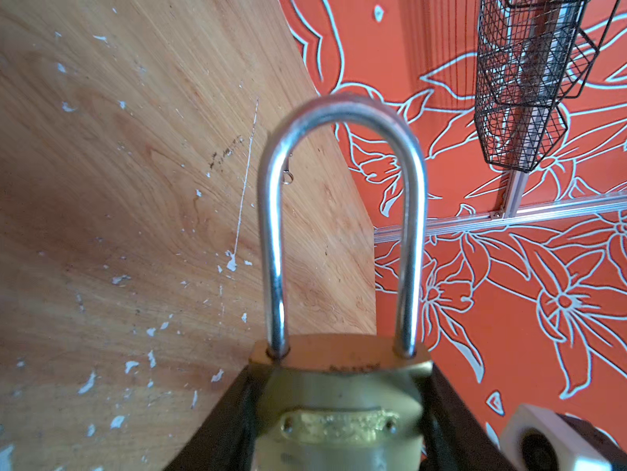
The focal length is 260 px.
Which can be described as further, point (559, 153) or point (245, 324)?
point (559, 153)

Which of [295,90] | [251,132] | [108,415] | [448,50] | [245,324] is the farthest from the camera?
[448,50]

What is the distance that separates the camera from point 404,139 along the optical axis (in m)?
0.063

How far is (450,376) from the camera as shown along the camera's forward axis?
0.629 meters

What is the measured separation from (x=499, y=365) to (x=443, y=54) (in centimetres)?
63.8

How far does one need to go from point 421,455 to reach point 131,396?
143mm

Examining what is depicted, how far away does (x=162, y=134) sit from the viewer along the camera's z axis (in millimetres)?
180

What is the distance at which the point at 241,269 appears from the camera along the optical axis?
235 millimetres

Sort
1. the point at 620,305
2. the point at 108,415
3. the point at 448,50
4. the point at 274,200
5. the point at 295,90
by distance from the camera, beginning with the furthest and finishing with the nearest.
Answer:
the point at 620,305, the point at 448,50, the point at 295,90, the point at 108,415, the point at 274,200

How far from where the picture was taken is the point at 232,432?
2.81 inches

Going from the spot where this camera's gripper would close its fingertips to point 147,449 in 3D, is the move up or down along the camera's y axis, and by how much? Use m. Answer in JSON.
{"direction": "down", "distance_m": 0.057}

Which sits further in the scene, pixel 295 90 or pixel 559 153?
pixel 559 153

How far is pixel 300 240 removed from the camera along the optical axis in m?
0.346

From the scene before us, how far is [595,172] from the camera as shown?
0.574 m

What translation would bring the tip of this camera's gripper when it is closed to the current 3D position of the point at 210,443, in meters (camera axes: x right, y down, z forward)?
(-0.032, -0.002, -0.030)

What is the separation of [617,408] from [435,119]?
64.9 cm

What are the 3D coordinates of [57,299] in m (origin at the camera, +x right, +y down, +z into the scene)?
(-0.109, 0.025, 0.125)

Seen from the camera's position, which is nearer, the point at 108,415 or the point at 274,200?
the point at 274,200

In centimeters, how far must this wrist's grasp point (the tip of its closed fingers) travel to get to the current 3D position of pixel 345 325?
38.4

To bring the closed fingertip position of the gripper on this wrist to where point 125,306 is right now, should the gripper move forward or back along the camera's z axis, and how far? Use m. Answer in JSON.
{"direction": "forward", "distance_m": 0.053}

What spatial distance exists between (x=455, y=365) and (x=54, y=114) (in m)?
0.774

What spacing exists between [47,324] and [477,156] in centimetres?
71.2

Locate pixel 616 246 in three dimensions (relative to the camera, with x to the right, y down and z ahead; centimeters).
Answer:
(75.2, 2.5, 58.7)

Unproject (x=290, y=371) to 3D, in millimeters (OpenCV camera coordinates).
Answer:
(-6, 34, 74)

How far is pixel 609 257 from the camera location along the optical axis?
0.584 metres

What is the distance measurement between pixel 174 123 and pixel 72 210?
85mm

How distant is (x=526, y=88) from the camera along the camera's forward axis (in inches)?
16.90
